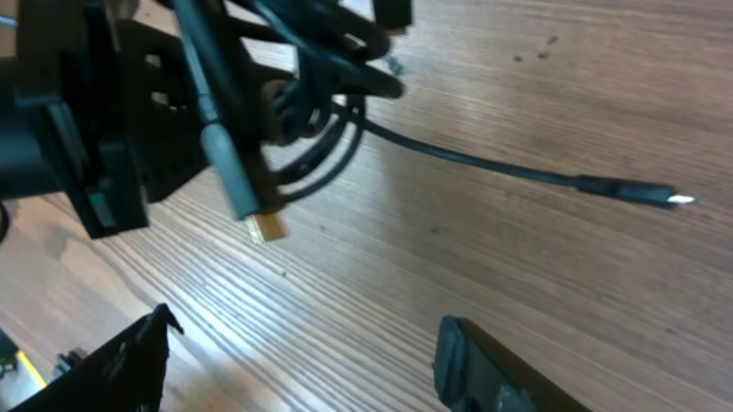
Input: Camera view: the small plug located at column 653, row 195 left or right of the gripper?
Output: Right.
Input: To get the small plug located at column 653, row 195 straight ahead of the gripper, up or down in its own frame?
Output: Go down.
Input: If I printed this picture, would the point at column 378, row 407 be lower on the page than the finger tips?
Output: Yes.
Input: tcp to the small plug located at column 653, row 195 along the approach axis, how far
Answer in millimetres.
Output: The small plug located at column 653, row 195: 166 mm.
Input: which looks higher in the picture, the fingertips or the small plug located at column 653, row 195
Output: The small plug located at column 653, row 195 is higher in the picture.
